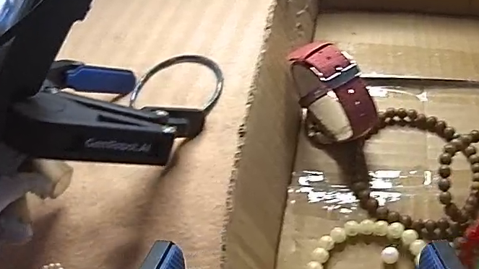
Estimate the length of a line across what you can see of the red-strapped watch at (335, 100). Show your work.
Physical size: about 6.1 cm
Edge pixels: (310, 42), (352, 139)
Apparent size = sqrt((352 - 310)^2 + (139 - 42)^2) = 106 px
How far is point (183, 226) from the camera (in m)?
0.242
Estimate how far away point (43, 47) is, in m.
0.168
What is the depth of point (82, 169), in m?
0.273
